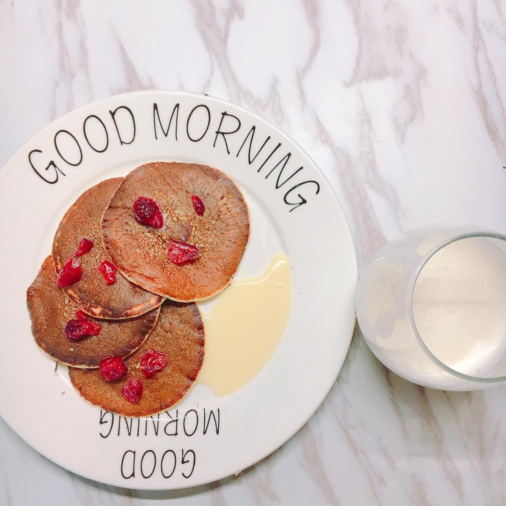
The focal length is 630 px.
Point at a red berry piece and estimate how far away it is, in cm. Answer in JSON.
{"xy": [81, 329], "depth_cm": 38.0}
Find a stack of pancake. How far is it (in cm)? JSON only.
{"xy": [138, 283], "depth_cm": 37.3}
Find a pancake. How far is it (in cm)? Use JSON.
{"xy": [177, 226], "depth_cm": 38.3}
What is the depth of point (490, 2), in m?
0.419
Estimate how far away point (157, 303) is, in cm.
37.8
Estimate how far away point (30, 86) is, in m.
0.407
